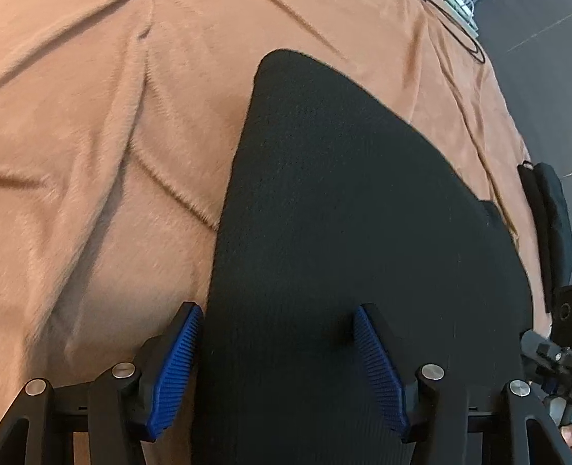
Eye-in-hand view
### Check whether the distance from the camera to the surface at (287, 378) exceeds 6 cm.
Yes

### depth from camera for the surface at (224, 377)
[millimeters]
94 mm

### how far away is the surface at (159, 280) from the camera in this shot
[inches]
4.1 in

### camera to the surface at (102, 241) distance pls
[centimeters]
9.6 cm

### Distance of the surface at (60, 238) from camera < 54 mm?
No

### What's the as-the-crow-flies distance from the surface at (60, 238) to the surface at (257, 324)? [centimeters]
7.1 cm

